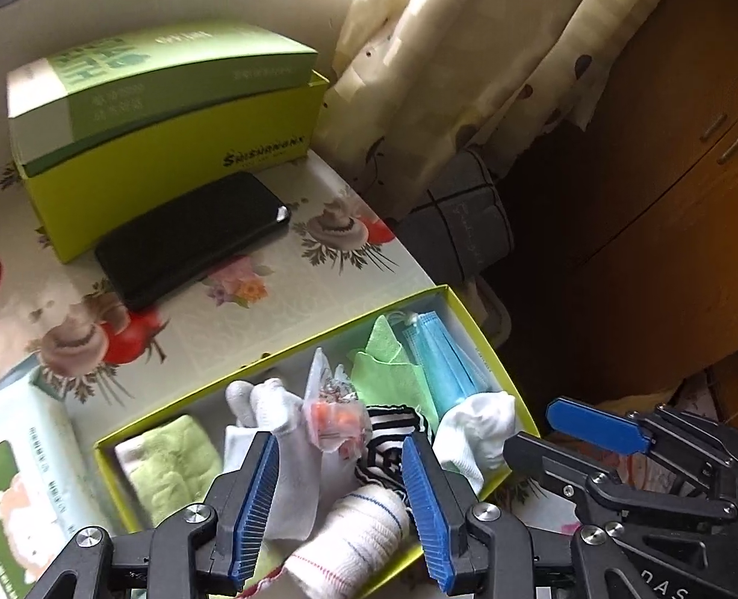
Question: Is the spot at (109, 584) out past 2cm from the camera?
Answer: yes

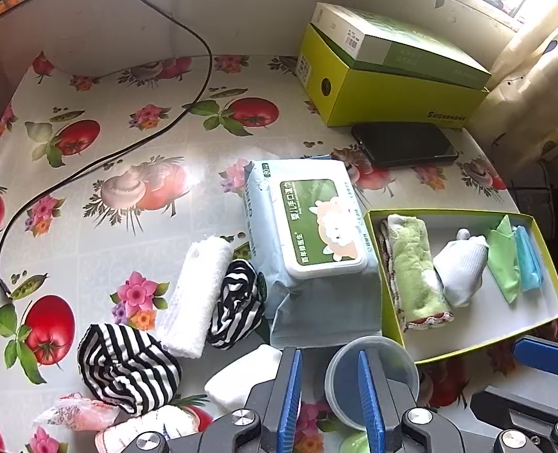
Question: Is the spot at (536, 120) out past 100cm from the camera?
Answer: no

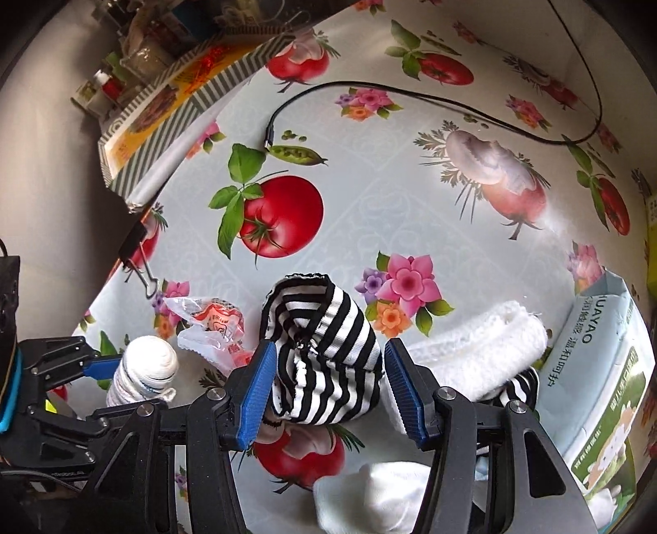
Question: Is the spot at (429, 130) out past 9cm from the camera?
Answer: yes

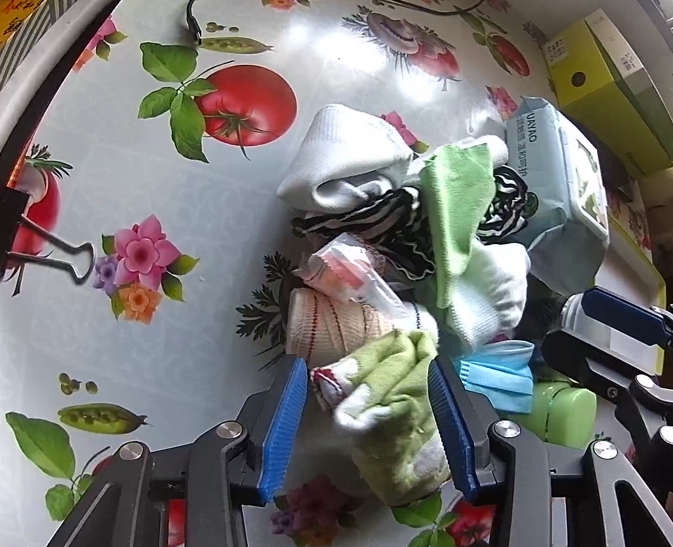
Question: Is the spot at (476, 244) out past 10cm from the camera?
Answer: yes

